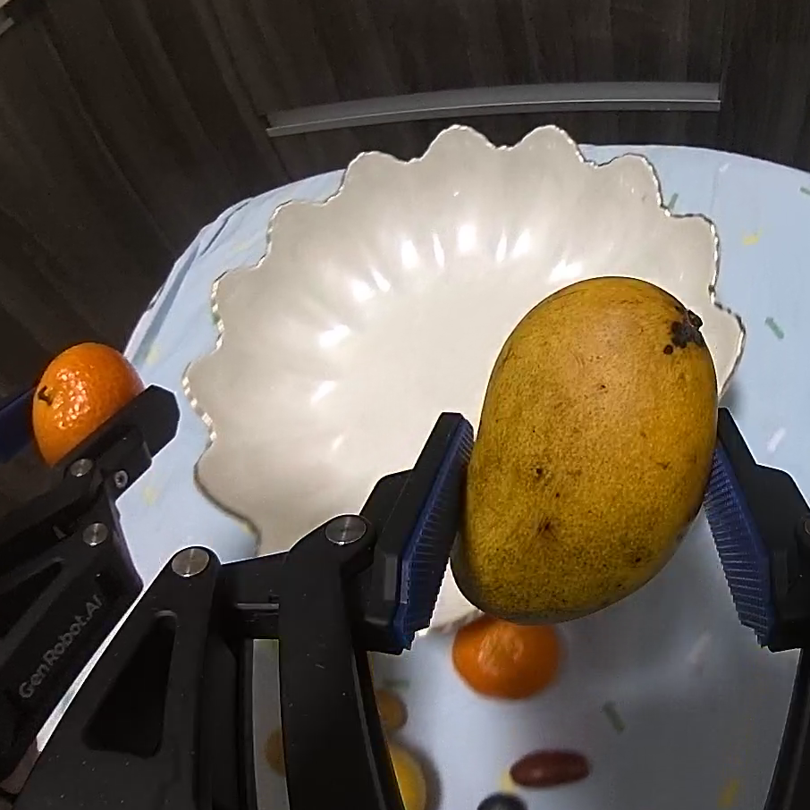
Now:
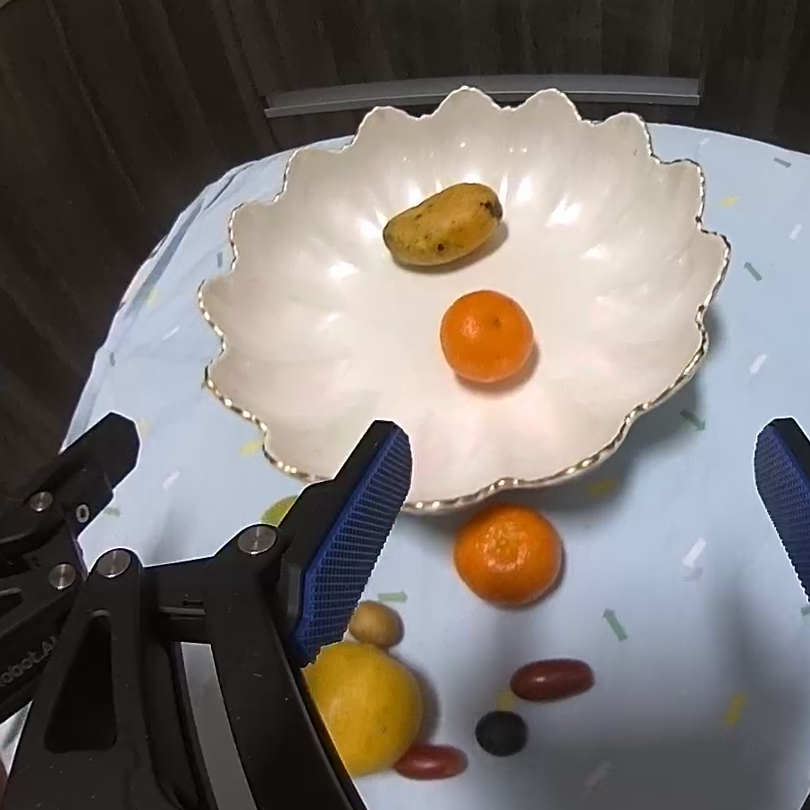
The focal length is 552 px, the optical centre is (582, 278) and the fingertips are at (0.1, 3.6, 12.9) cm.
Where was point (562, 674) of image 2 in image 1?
[559, 766]
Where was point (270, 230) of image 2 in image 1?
[257, 297]
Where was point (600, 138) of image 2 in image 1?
[604, 183]
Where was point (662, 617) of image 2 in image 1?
[662, 710]
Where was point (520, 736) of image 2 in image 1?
out of view
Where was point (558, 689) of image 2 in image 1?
[555, 779]
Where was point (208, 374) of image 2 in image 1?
[197, 468]
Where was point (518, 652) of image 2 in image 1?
[517, 741]
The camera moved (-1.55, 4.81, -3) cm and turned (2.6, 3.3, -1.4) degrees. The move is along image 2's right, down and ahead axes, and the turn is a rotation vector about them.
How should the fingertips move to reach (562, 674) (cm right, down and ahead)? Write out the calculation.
In image 1: (559, 766)
Lens distortion: too large to triangulate
Depth ≈ 17.9 cm
Right of the camera ≈ -0.8 cm
Down from the camera ≈ 15.8 cm
Offset = (right, down, depth) − fingertips = (-0.8, 15.8, 17.9) − (0.1, 3.6, 12.9) = (-0.9, 12.2, 5.0) cm
Between the fingers? no
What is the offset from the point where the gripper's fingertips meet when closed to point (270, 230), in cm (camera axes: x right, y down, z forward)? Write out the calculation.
In image 1: (257, 297)
Lens distortion: too large to triangulate
Depth ≈ 30.3 cm
Right of the camera ≈ -19.4 cm
Down from the camera ≈ -3.0 cm
Offset = (right, down, depth) − fingertips = (-19.4, -3.0, 30.3) − (0.1, 3.6, 12.9) = (-19.5, -6.6, 17.4) cm
Between the fingers? no
